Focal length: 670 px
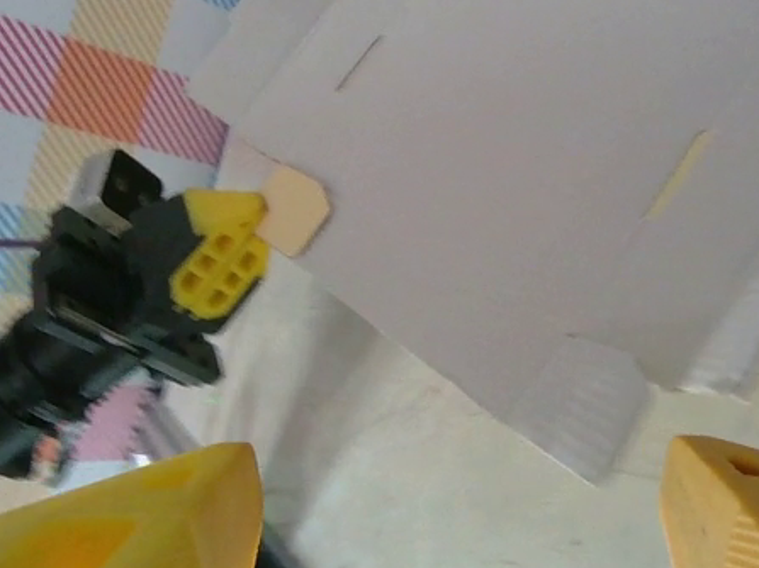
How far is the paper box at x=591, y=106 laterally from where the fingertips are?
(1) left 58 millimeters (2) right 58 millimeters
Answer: 2
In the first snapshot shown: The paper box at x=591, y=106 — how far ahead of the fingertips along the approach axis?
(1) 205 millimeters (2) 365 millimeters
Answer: 1
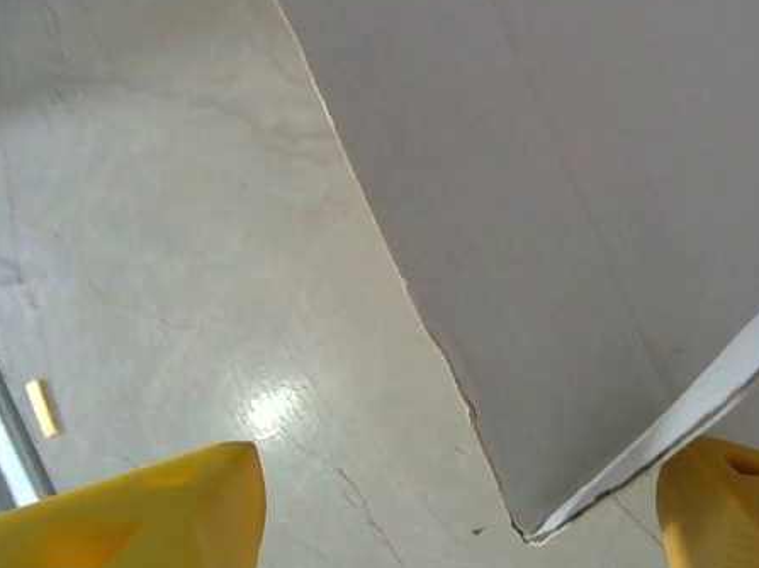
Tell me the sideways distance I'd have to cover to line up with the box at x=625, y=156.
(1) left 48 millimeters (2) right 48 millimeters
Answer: 2
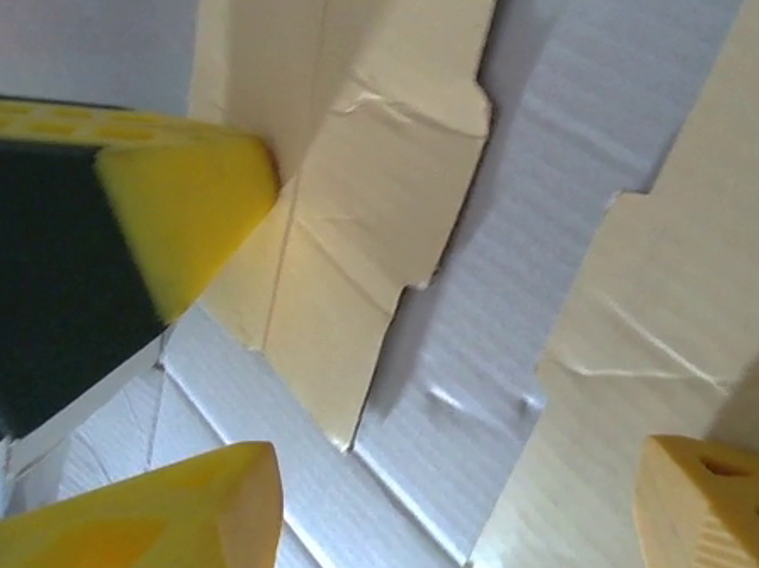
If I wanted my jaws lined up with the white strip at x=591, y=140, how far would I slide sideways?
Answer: Right 20 millimeters
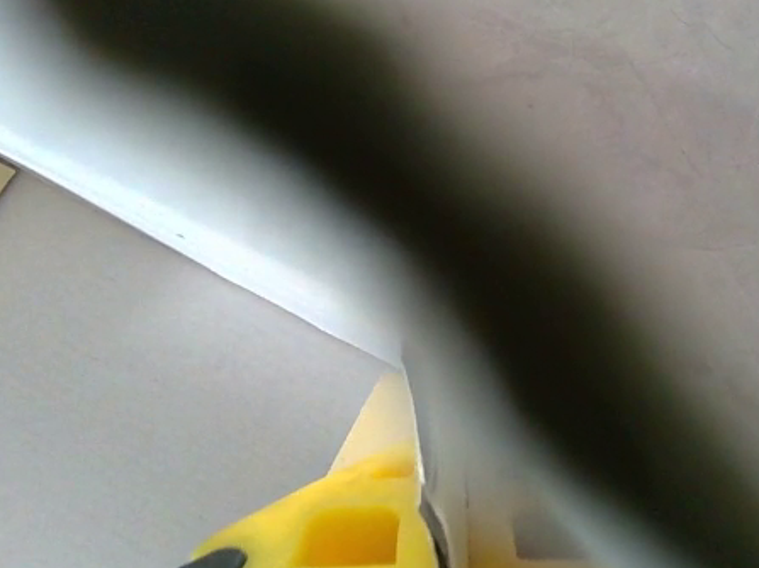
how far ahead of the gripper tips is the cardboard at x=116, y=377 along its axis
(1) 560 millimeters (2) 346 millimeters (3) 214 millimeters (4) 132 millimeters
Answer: 4
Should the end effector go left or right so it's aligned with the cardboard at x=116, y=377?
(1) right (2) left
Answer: 2
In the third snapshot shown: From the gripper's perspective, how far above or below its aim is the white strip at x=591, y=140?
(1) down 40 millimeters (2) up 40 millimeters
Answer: 2
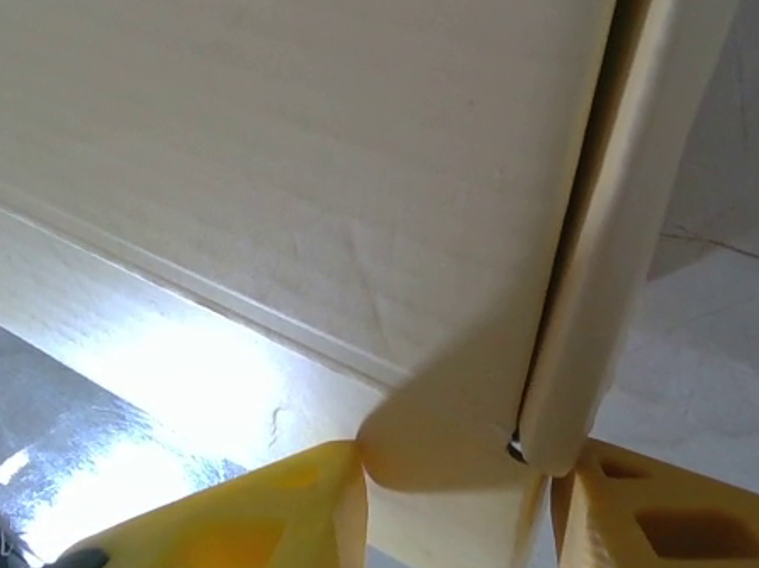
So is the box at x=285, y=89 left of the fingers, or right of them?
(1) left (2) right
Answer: 1
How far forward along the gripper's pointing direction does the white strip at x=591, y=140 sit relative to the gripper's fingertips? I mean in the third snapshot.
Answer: 27 millimeters
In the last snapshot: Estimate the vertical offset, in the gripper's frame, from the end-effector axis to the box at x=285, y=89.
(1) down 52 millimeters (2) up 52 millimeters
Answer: 2
